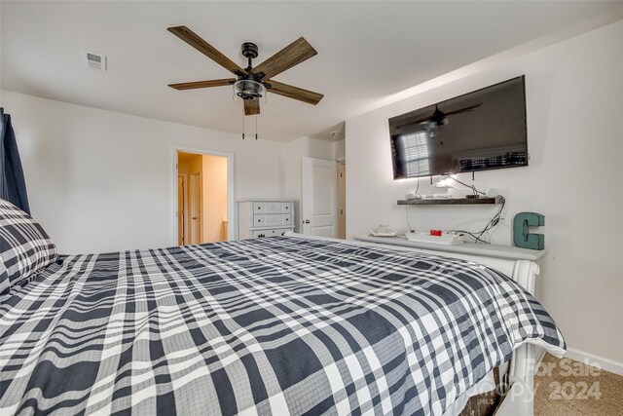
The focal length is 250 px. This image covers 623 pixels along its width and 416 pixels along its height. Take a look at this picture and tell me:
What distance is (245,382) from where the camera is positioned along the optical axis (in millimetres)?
485

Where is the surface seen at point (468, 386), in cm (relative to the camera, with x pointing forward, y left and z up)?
(84, -53, -60)

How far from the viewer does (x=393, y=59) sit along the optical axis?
2229 millimetres

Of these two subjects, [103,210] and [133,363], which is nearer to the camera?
[133,363]

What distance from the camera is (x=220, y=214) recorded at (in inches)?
199

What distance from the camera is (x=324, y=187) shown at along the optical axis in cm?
456

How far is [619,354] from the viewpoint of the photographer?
5.77ft

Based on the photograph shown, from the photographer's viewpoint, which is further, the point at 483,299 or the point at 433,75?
the point at 433,75

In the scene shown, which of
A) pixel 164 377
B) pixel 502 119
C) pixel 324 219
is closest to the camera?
pixel 164 377

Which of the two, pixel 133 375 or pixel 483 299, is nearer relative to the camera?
pixel 133 375

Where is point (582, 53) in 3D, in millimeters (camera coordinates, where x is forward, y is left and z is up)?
(1909, -2087, 1191)

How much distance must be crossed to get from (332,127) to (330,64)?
1.72 m

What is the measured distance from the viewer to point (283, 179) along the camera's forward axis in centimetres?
486

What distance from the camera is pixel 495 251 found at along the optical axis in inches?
76.8

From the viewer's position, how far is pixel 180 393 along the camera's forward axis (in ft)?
1.45

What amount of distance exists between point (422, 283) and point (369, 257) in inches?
19.4

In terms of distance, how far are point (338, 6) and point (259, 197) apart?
3317 mm

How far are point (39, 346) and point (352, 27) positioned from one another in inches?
89.9

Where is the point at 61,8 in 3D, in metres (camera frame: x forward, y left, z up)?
(1.62, 1.63, 1.30)

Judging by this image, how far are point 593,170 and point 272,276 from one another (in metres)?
2.47

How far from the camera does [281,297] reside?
876 millimetres

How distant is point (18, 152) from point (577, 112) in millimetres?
5084

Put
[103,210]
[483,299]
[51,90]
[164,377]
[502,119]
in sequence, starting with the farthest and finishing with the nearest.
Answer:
[103,210]
[51,90]
[502,119]
[483,299]
[164,377]
